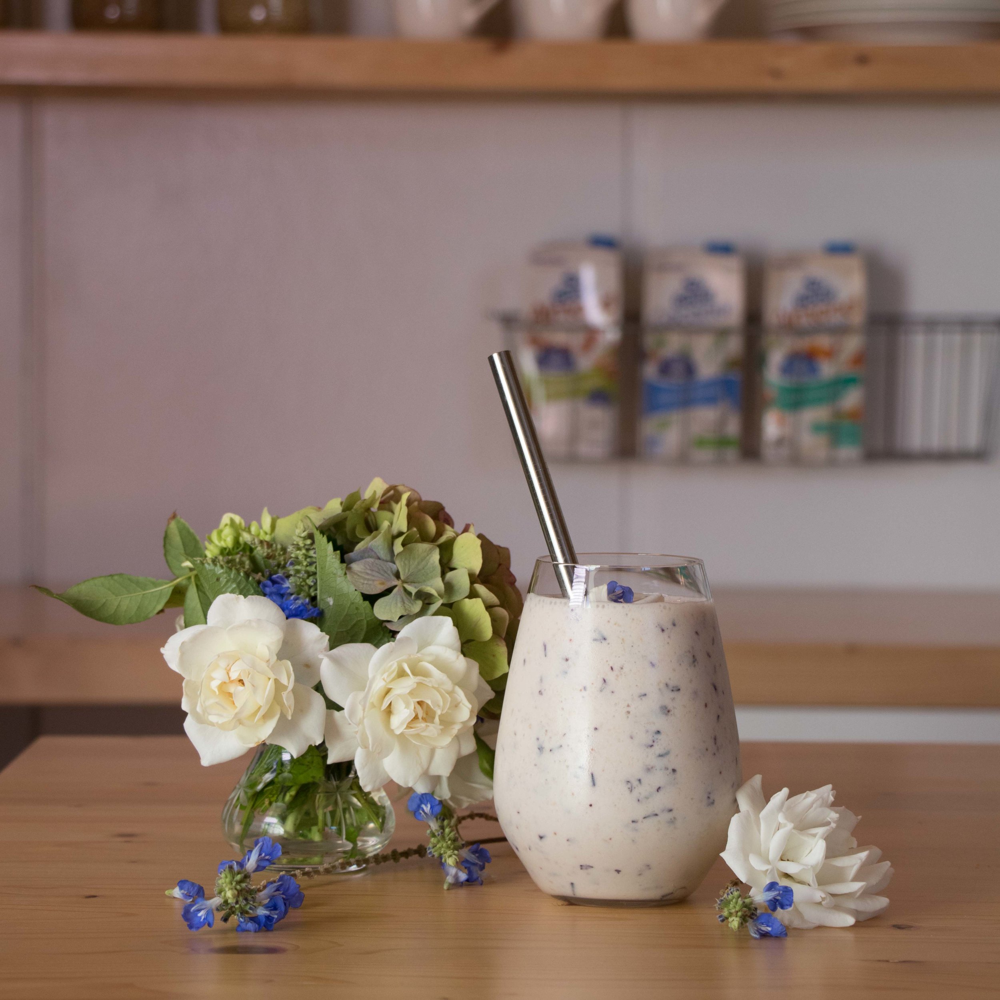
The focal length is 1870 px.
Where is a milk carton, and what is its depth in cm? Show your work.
Position in the image: (573, 347)
Opposite edges: (573, 243), (575, 457)
Size in the image = √((575 − 573)² + (457 − 243)²) = 214 px
Real size ≈ 17.2 cm
Depth = focal length × real size / size in the image = 1870 × 17.2 / 214 = 150.3 cm
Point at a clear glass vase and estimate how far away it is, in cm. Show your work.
Position in the image: (308, 810)
Opposite edges: (232, 792), (392, 832)
Size in the image = √((392 − 232)² + (832 − 792)²) = 165 px
Real size ≈ 6.3 cm
Depth = focal length × real size / size in the image = 1870 × 6.3 / 165 = 71.4 cm
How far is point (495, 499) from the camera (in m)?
1.575
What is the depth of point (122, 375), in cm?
156.5
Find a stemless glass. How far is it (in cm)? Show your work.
Position in the image: (619, 733)
Opposite edges: (613, 904), (622, 556)
Size in the image = √((622 − 613)² + (904 − 556)²) = 348 px
Real size ≈ 12.3 cm
Depth = focal length × real size / size in the image = 1870 × 12.3 / 348 = 66.1 cm
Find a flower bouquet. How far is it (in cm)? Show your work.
Position in the image: (331, 663)
Opposite edges: (47, 591), (495, 723)
Size in the image = √((495 − 47)² + (723 − 591)²) = 467 px
Real size ≈ 17.6 cm
Depth = focal length × real size / size in the image = 1870 × 17.6 / 467 = 70.5 cm
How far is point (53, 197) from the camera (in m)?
1.550
